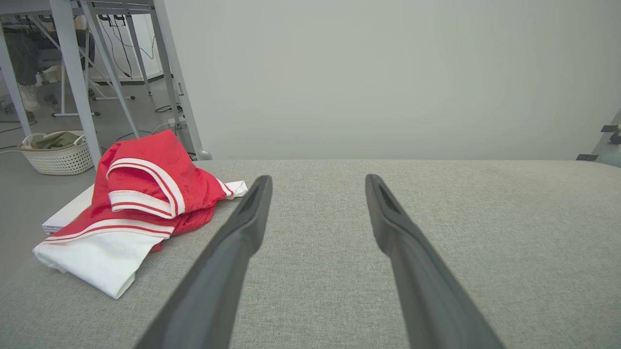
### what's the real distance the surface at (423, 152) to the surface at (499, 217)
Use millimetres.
They're about 390 millimetres apart.

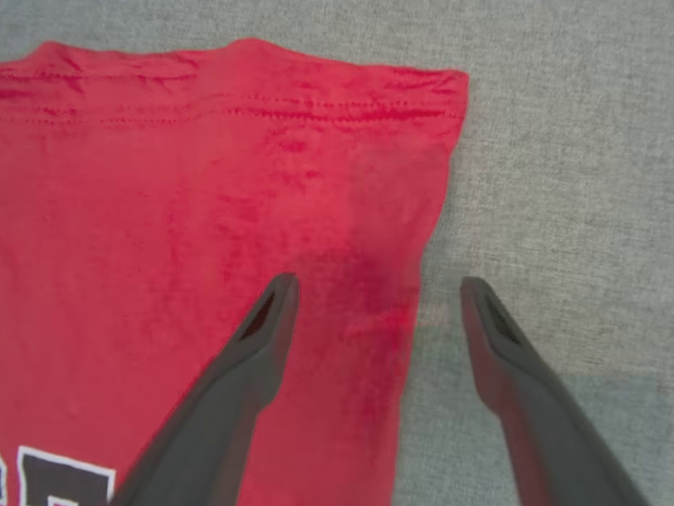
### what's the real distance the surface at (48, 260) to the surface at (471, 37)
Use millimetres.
They're about 168 millimetres apart.

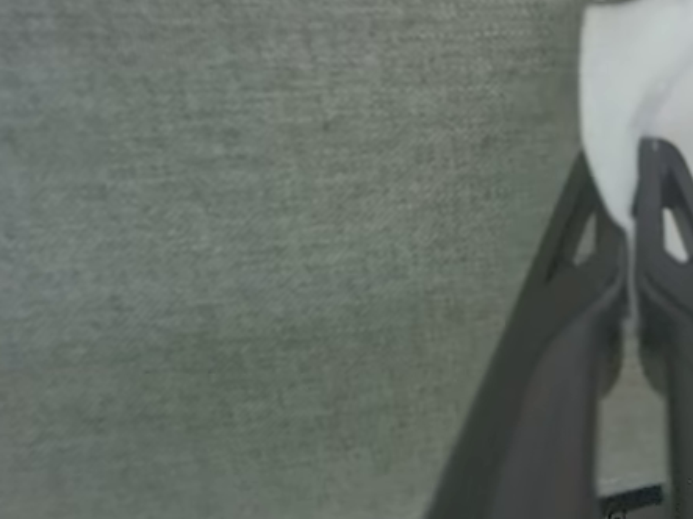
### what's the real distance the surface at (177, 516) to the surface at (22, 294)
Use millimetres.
They're about 49 millimetres apart.

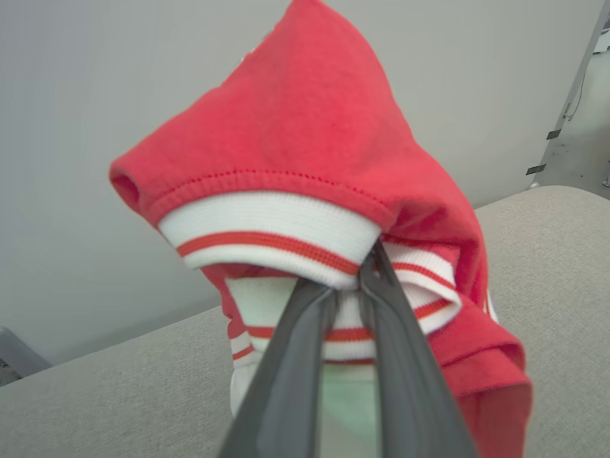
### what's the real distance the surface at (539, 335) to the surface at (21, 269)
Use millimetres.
They're about 728 millimetres apart.

